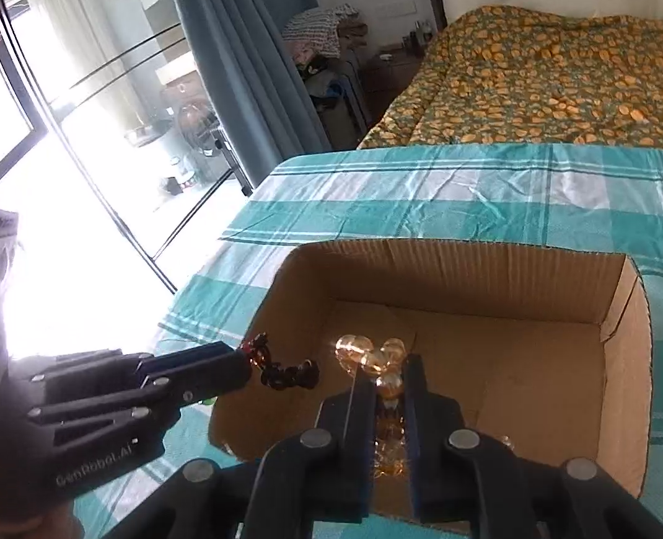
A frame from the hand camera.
Can you tell how far the point at [493, 417] is from the camera in m? 0.262
Would the point at [432, 435] be farther from the viewpoint than the point at [287, 345]? Nope
Report the depth value at the point at [639, 23]. Measure in m. 1.074
How far is the point at [336, 154] from me, looking through this camera in m? 0.677
So how far away from us is the point at [153, 221] in this picture in m? 2.807
So how far away from us is the point at [214, 411] in this picture in m? 0.273
Q: distance between the point at [639, 23] and the point at [493, 417] in m? 2.022
